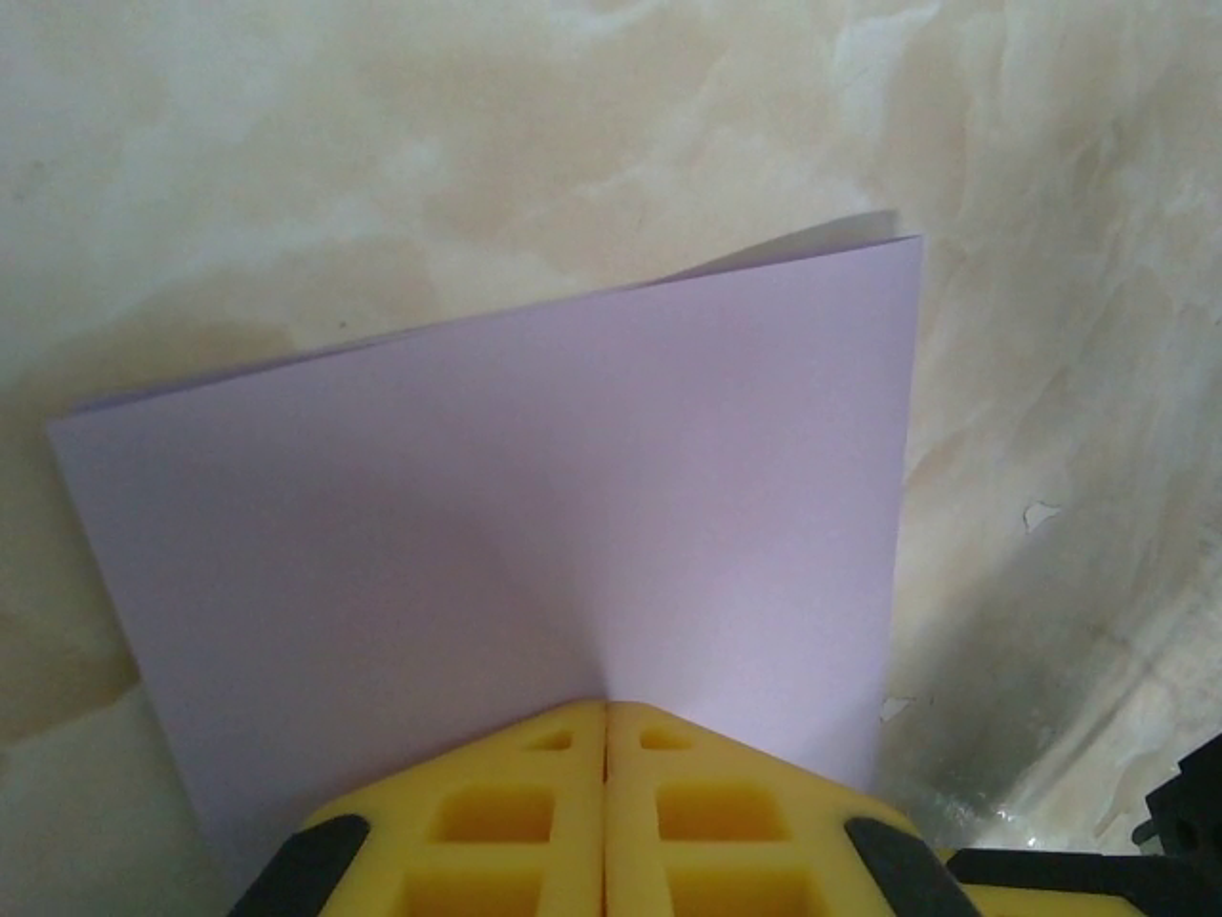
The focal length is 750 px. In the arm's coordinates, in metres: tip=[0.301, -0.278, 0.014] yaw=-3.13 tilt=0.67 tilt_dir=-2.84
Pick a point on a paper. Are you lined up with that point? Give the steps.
Paper: pixel (396, 545)
Spot straight below the gripper: (601, 736)
Error right in the picture ≈ -0.025 m
Error up in the picture ≈ 0.031 m
Picture right, in the arm's axes = (cos(yaw), sin(yaw)) = (cos(-3.13), sin(-3.13)) = (-1.000, -0.012)
Picture up, in the arm's axes = (-sin(yaw), cos(yaw)) = (0.012, -1.000)
Move = error right · picture right + error up · picture up = -0.025 · (-1.000, -0.012) + 0.031 · (0.012, -1.000) = (0.025, -0.031) m
Target = tip + move = (0.301, -0.278) + (0.025, -0.031) = (0.326, -0.309) m
Length of the move = √(0.025² + (-0.031)²) = 0.040 m
Lined up (within 0.02 m)? 0.040 ≥ 0.02, so no
